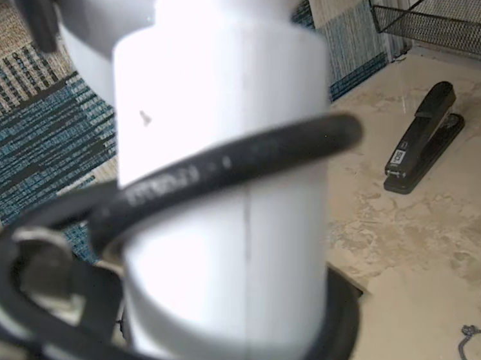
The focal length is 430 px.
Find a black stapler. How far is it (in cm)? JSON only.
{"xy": [434, 126], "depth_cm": 58.0}
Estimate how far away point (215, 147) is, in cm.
6.0
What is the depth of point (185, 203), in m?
0.061
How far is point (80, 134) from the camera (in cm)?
72.4
